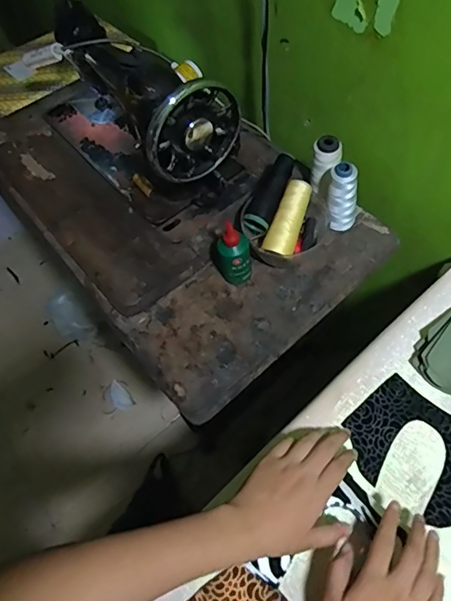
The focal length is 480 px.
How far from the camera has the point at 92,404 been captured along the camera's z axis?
136.9 centimetres

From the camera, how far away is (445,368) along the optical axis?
1.773 ft

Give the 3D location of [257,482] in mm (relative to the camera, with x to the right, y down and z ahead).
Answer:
(31, 167, 462)

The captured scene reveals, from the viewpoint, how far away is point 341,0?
0.530m

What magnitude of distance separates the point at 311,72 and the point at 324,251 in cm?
26.5

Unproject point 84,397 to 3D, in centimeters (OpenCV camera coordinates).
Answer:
(-37.9, 25.8, 137.8)

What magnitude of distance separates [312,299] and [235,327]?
0.367ft

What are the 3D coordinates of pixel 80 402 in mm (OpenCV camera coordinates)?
(-389, 270, 1380)

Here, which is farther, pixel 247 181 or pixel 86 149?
pixel 86 149

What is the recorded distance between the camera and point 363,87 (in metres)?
0.604

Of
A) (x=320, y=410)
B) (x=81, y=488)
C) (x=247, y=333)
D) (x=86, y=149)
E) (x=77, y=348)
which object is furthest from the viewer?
(x=77, y=348)

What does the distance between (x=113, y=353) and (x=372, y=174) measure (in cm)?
95.9

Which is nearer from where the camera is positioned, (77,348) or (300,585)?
(300,585)

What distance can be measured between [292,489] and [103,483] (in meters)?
0.979

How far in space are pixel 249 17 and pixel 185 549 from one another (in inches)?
28.02

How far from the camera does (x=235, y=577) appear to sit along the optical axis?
0.496 m

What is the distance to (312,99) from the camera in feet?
2.308

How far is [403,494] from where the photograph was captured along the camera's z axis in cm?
51.6

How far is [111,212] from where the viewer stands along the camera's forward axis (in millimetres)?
736

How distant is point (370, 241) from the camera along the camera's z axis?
67.3cm

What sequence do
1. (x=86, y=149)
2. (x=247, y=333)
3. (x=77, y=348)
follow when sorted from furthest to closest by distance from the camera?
(x=77, y=348), (x=86, y=149), (x=247, y=333)

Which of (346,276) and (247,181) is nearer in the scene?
(346,276)

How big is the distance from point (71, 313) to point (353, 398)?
39.20 inches
